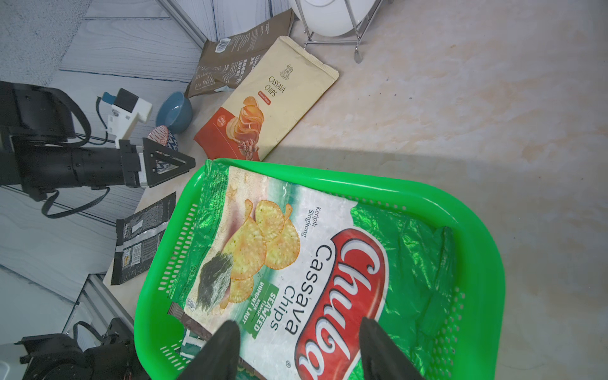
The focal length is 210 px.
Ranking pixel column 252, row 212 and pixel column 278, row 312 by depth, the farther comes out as pixel column 252, row 212.
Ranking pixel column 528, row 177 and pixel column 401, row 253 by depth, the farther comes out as pixel column 528, row 177.
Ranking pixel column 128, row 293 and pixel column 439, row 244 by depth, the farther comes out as pixel column 128, row 293.
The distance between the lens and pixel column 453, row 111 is 26.3 cm.
